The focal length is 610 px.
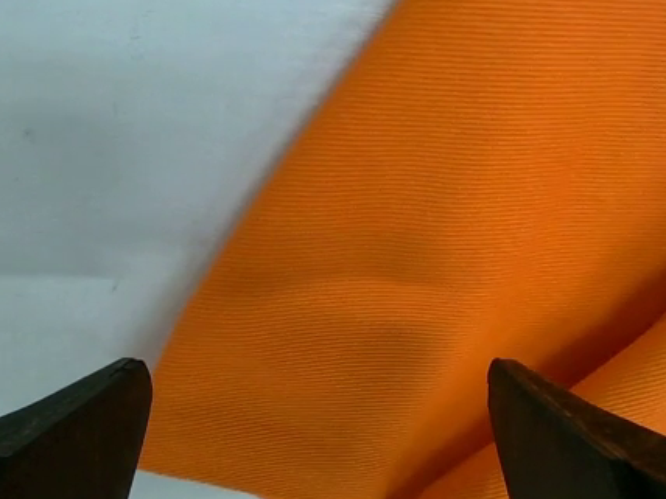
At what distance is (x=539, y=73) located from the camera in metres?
0.151

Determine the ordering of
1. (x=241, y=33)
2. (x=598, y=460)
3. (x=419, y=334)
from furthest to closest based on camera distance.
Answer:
(x=419, y=334), (x=241, y=33), (x=598, y=460)

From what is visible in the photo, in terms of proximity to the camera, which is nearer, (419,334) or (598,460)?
(598,460)

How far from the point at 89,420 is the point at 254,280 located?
0.066m

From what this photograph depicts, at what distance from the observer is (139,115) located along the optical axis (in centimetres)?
15.8

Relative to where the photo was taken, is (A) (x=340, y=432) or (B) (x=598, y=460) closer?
(B) (x=598, y=460)

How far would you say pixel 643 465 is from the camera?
0.077m

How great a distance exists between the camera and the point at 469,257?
167 mm

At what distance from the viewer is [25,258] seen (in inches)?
6.70

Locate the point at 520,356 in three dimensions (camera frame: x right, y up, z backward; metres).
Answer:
(0.057, -0.033, -0.181)

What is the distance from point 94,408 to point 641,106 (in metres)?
0.147

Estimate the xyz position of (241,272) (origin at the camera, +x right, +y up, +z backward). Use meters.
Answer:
(-0.025, -0.007, -0.169)

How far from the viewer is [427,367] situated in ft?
0.584

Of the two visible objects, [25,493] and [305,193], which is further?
[305,193]

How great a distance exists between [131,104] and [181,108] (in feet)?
0.040

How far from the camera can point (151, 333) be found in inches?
7.14

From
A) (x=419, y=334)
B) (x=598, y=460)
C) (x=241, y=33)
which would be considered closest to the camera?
(x=598, y=460)

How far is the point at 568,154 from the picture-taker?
159 millimetres

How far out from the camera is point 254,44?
0.153m

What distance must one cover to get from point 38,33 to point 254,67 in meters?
0.051

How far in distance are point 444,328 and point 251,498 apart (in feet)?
0.314

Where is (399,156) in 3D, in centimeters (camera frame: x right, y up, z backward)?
(1.7, 2.3, -15.6)

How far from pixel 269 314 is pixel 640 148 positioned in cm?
10.8
